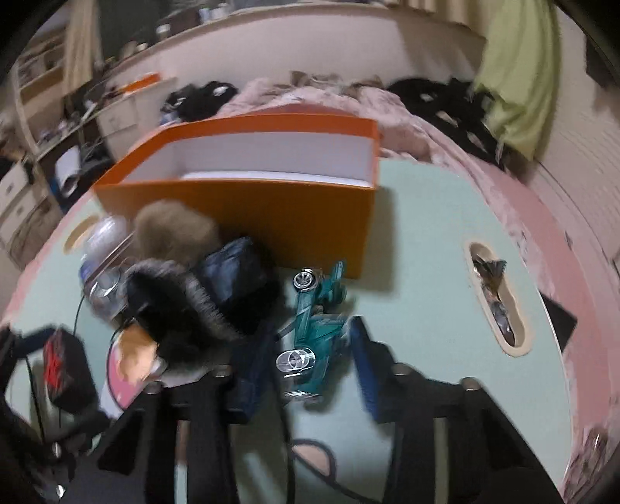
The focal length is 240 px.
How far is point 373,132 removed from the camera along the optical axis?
0.170 meters

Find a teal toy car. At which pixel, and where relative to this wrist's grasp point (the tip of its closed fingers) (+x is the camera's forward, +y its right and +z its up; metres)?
(314,333), offset (-0.020, 0.001, 0.004)

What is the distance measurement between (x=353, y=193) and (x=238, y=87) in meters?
1.411

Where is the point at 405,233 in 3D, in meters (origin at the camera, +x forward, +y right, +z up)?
(0.177, 0.075, 0.024)

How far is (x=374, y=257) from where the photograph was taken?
16.2 centimetres

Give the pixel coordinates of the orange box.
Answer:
(271, 217)

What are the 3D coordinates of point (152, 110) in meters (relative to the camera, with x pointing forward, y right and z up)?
(0.923, -0.894, 0.867)

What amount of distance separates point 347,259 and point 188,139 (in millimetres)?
227

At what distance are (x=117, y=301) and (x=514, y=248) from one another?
305mm

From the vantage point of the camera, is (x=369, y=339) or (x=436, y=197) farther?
(x=436, y=197)

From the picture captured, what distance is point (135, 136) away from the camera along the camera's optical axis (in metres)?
0.926

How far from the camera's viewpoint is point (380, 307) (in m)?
0.136

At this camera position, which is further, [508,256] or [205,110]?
[205,110]

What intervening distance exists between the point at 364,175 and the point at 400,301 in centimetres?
13.3

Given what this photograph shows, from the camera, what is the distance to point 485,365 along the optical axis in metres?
0.104

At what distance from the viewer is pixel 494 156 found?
66.1 cm

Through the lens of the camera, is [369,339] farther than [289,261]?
No

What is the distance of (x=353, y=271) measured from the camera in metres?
0.145

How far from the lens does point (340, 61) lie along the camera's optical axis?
2.858 ft
